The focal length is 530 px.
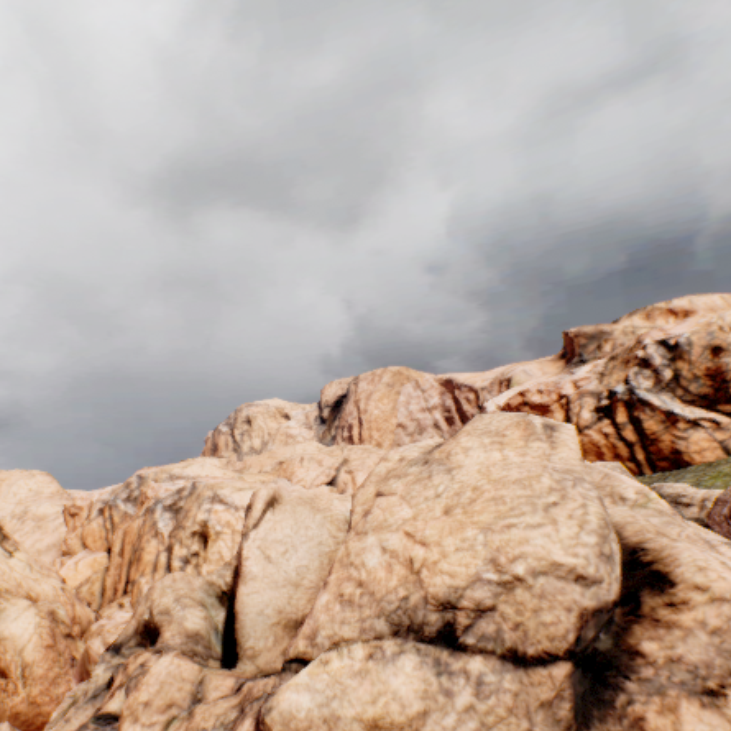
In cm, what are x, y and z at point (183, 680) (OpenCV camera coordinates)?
(-204, 355, 540)

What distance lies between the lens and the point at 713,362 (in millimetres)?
52640

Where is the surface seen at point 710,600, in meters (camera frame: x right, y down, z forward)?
(2.26, 1.58, 3.53)

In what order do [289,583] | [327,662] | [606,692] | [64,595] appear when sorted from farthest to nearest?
[64,595], [289,583], [327,662], [606,692]

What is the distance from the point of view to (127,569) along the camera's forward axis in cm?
4974

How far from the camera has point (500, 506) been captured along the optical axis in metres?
4.31

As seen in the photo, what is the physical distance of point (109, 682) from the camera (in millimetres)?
7582

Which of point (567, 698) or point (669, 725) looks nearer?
point (669, 725)

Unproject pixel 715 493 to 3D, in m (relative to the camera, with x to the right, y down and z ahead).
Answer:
(4.63, 1.78, 7.29)

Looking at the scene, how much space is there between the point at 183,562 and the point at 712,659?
49401mm

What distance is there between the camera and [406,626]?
403 cm

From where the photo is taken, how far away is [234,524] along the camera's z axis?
4722cm

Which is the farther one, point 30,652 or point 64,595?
point 64,595

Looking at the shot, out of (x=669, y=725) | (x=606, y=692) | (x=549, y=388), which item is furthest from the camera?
(x=549, y=388)

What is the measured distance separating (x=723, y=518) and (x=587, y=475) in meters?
2.80

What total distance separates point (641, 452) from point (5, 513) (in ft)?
265

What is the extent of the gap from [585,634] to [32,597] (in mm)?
41438

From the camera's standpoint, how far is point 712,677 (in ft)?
10.9

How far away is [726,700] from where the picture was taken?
3153 mm

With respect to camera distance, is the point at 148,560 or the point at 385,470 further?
the point at 148,560

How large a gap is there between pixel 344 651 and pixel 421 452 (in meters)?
2.43

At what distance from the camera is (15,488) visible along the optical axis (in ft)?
242

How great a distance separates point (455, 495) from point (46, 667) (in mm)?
34834
